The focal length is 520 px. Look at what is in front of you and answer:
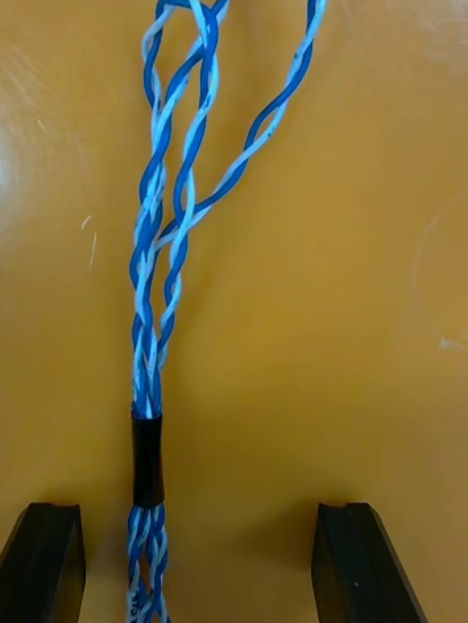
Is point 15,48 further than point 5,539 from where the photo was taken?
No

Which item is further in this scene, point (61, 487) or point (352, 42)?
point (61, 487)

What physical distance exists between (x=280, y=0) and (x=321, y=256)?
0.041 metres

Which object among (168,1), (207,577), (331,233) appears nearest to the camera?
(168,1)

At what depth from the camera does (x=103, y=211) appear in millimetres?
85

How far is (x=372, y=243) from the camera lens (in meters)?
0.089

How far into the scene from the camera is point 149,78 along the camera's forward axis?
7.7 cm

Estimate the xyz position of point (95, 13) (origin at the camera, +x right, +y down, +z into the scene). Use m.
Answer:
(-0.021, -0.046, 0.075)

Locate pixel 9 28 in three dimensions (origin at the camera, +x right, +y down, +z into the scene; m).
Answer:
(-0.035, -0.044, 0.075)

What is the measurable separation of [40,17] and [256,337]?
63mm

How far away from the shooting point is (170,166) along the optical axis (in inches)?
3.22

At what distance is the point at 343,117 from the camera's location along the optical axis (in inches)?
3.22

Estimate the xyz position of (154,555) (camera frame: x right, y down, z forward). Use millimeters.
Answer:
(-16, 47, 105)

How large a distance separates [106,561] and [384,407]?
0.064 m

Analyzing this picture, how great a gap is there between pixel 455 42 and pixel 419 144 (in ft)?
0.052

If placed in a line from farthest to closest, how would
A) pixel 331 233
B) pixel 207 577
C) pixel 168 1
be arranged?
1. pixel 207 577
2. pixel 331 233
3. pixel 168 1

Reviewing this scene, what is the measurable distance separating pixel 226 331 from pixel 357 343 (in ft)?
0.077

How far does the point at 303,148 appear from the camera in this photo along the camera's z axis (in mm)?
83

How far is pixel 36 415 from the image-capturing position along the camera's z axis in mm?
97

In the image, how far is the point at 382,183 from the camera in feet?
0.280

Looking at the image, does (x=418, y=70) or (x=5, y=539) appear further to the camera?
(x=5, y=539)

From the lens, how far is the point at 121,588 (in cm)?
11.1

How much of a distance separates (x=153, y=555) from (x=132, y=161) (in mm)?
75
